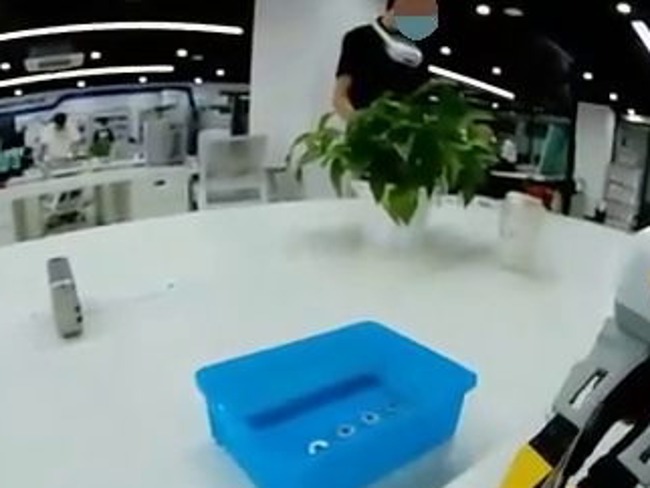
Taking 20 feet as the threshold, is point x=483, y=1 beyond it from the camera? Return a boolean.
false

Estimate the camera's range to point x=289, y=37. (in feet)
approx. 10.2 feet

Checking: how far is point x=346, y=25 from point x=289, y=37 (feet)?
approx. 1.5 feet

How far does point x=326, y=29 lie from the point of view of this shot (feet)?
approx. 9.5 feet

